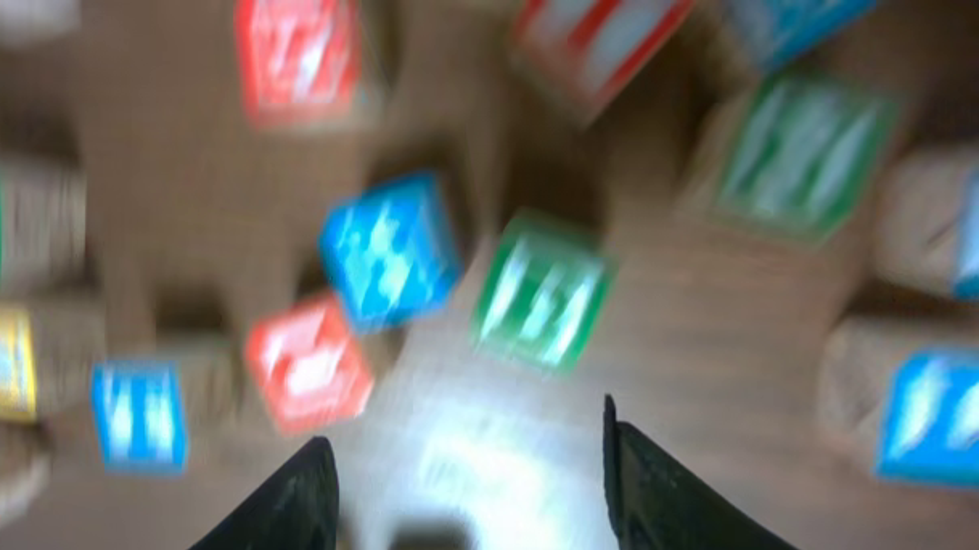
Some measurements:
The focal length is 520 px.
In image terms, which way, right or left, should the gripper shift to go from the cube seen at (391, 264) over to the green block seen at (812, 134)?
right
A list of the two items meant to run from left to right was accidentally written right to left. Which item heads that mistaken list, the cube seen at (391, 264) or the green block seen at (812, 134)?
the green block
